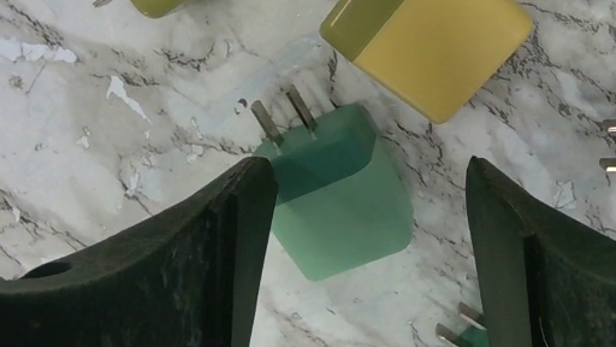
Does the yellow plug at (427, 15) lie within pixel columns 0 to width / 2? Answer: no
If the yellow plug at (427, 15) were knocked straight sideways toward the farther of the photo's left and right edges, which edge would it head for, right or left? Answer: left
